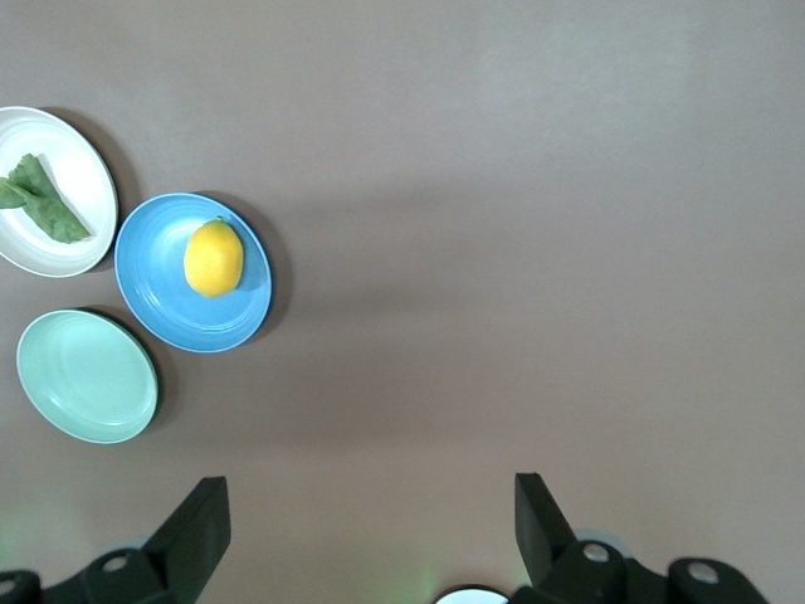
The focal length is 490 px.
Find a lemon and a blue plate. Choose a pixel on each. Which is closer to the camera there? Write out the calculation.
Lemon: at (214, 258), depth ≈ 53.6 cm
Blue plate: at (160, 291), depth ≈ 61.9 cm
Depths: 53.6 < 61.9
Answer: lemon
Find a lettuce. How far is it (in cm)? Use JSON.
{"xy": [37, 199], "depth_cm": 58.2}
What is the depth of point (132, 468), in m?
0.728
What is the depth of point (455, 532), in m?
0.684
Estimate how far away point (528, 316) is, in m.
0.574
